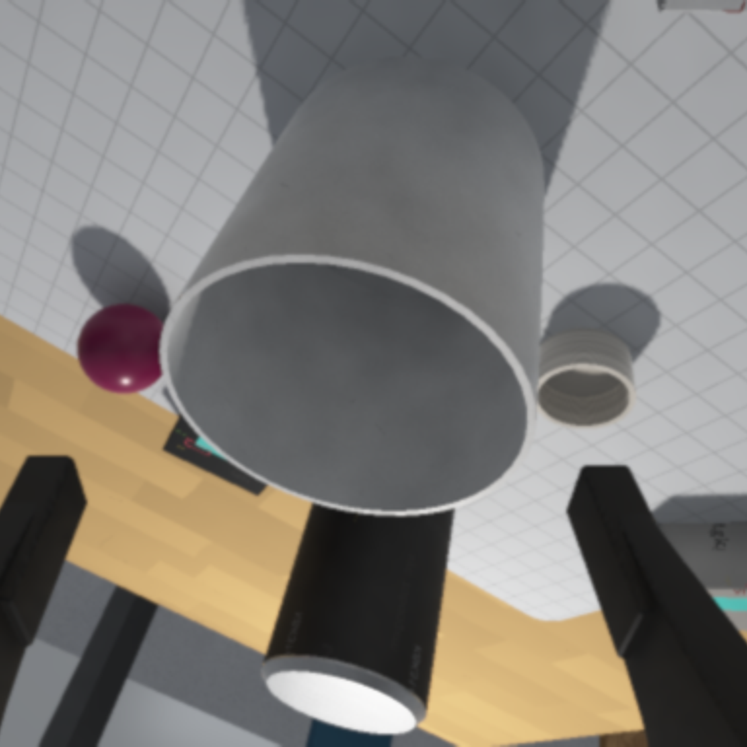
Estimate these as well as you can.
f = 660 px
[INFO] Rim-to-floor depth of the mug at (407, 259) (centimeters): 9 cm
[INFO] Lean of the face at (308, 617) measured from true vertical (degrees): 0°
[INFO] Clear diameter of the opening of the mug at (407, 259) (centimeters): 9 cm
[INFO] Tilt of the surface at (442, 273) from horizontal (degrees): 90°
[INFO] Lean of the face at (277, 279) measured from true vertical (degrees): 1°
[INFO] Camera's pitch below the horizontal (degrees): 42°
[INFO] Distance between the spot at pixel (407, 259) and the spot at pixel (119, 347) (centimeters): 18 cm
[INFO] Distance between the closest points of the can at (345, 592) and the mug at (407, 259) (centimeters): 7 cm
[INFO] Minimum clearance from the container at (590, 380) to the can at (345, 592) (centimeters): 8 cm
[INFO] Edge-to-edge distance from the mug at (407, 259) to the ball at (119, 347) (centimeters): 8 cm
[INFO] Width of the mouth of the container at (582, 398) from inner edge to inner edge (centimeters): 3 cm
